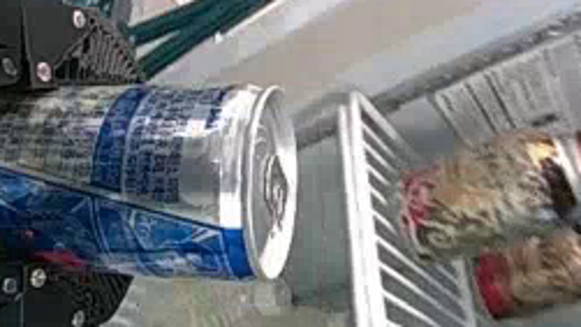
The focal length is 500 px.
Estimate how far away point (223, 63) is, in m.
0.344
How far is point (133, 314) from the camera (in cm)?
47.2
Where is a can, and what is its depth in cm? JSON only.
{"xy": [133, 179], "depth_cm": 12.2}
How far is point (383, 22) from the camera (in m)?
0.312
